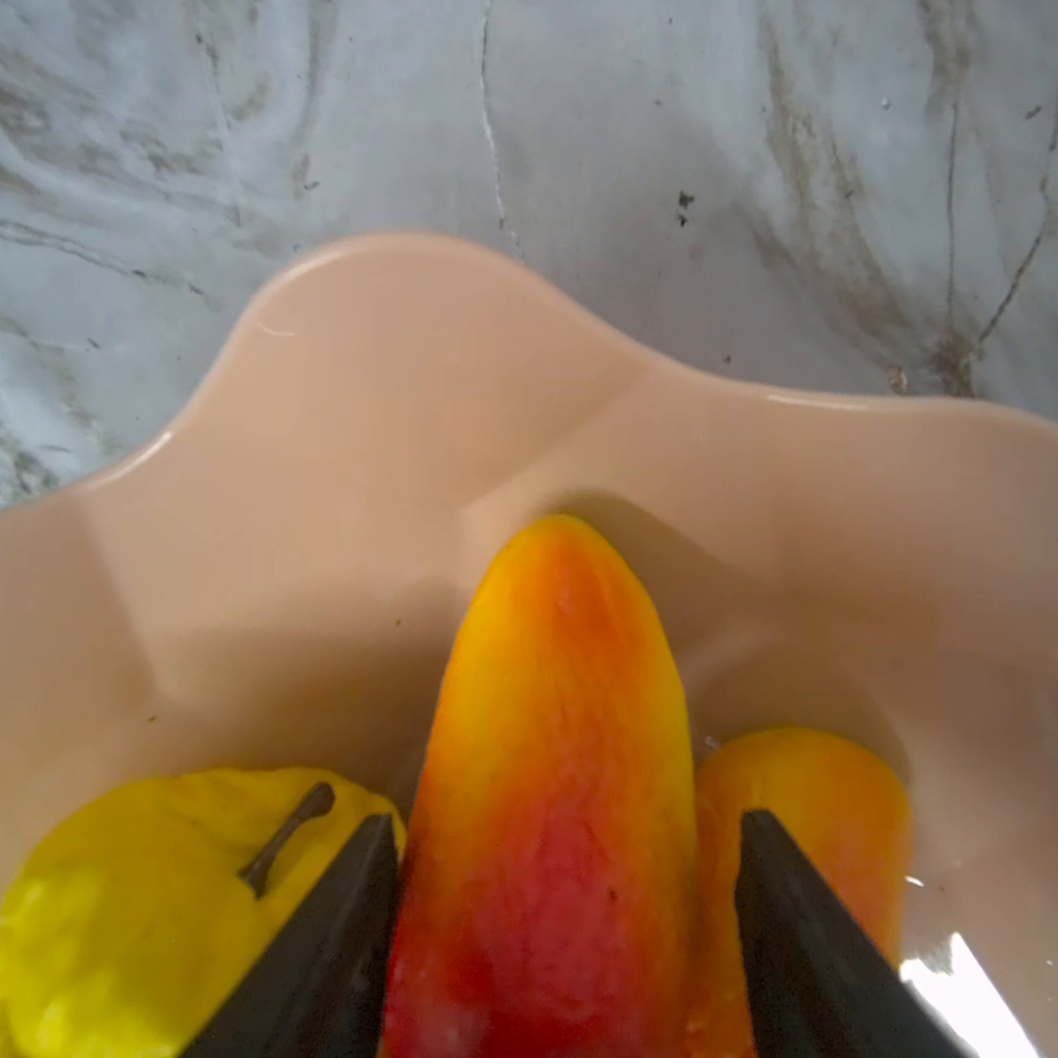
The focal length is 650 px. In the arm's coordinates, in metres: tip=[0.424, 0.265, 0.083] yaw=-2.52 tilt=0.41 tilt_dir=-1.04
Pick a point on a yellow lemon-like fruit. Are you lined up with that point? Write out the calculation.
Yellow lemon-like fruit: pixel (127, 895)
Where the gripper would land: (561, 846)
Error right in the image ~ -0.062 m
Error up in the image ~ -0.005 m
Image right, in the arm's axes = (cos(yaw), sin(yaw)) = (cos(-2.52), sin(-2.52)) = (-0.813, -0.582)
Image up, in the arm's axes = (-sin(yaw), cos(yaw)) = (0.582, -0.813)
Move = error right * image right + error up * image up = -0.062 * (-0.813, -0.582) + (-0.005) * (0.582, -0.813) = (0.047, 0.040) m
Goal = tip + move = (0.424, 0.265) + (0.047, 0.040) = (0.471, 0.305) m
Distance to move = sqrt(0.047**2 + 0.040**2) = 0.062 m
Lined up (within 0.02 m)? 0.062 >= 0.02, so no
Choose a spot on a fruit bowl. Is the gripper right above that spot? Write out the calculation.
Fruit bowl: pixel (359, 374)
Where the gripper would land: (561, 846)
Error right in the image ~ -0.027 m
Error up in the image ~ 0.064 m
Image right, in the arm's axes = (cos(yaw), sin(yaw)) = (cos(-2.52), sin(-2.52)) = (-0.813, -0.582)
Image up, in the arm's axes = (-sin(yaw), cos(yaw)) = (0.582, -0.813)
Move = error right * image right + error up * image up = -0.027 * (-0.813, -0.582) + 0.064 * (0.582, -0.813) = (0.059, -0.036) m
Goal = tip + move = (0.424, 0.265) + (0.059, -0.036) = (0.483, 0.229) m
Distance to move = sqrt(0.059**2 + (-0.036)**2) = 0.069 m
Lined up (within 0.02 m)? 0.069 >= 0.02, so no
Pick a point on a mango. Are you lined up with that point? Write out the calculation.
Mango: pixel (561, 688)
Where the gripper would land: (561, 846)
Error right in the image ~ 0.001 m
Error up in the image ~ 0.022 m
Image right, in the arm's axes = (cos(yaw), sin(yaw)) = (cos(-2.52), sin(-2.52)) = (-0.813, -0.582)
Image up, in the arm's axes = (-sin(yaw), cos(yaw)) = (0.582, -0.813)
Move = error right * image right + error up * image up = 0.001 * (-0.813, -0.582) + 0.022 * (0.582, -0.813) = (0.012, -0.018) m
Goal = tip + move = (0.424, 0.265) + (0.012, -0.018) = (0.436, 0.247) m
Distance to move = sqrt(0.012**2 + (-0.018)**2) = 0.022 m
Lined up (within 0.02 m)? 0.022 >= 0.02, so no
